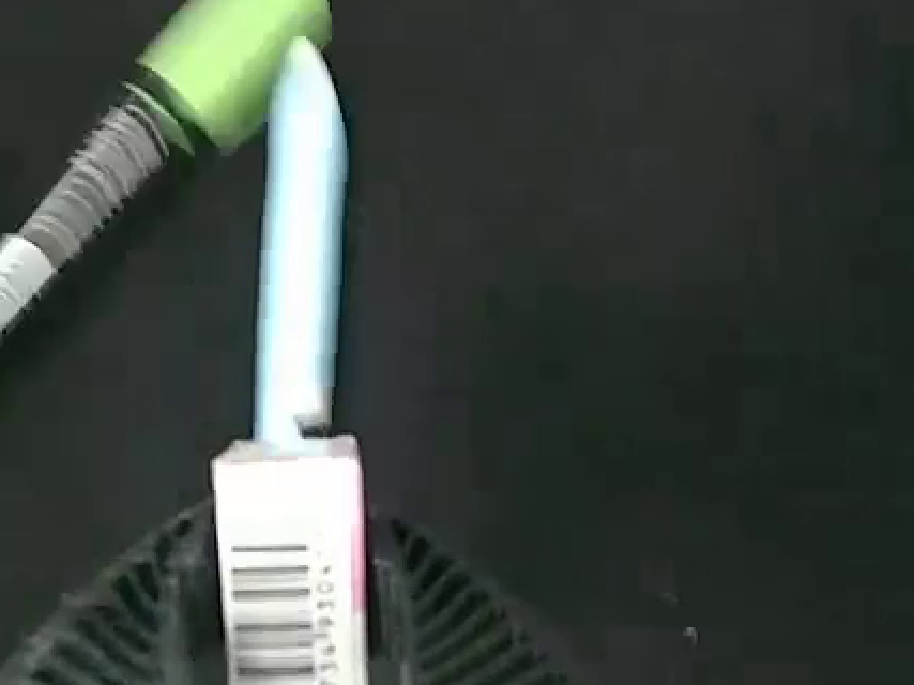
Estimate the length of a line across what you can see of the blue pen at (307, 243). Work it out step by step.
Actual size ≈ 1.6 cm
Edge pixels: (262, 241), (341, 245)
Apparent size = √((341 - 262)² + (245 - 241)²) = 79 px
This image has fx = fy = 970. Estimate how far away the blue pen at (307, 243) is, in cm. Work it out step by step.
Depth = focal length · actual size / apparent size = 970 · 1.6 / 79 = 19.6 cm
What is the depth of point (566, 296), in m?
0.203
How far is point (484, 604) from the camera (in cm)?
11.1
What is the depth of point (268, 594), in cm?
12.2
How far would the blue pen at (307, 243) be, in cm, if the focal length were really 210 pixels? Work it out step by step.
Depth = focal length · actual size / apparent size = 210 · 1.6 / 79 = 4.3 cm
